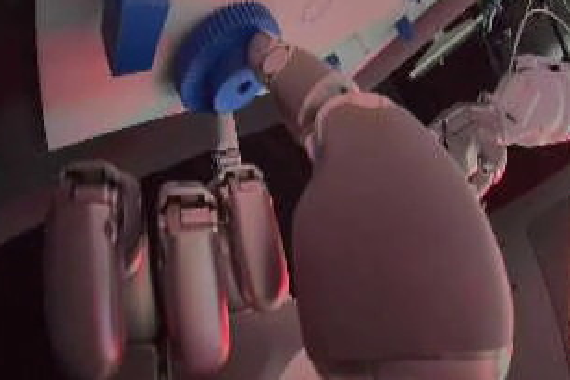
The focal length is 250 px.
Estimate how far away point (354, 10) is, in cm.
19.1
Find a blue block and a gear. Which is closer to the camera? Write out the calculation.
Blue block: pixel (136, 2), depth ≈ 4.9 cm
Gear: pixel (224, 58), depth ≈ 11.2 cm
Depths: 4.9 < 11.2
Closer to the camera: blue block
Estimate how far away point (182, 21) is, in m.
0.094
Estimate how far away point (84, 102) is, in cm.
9.2
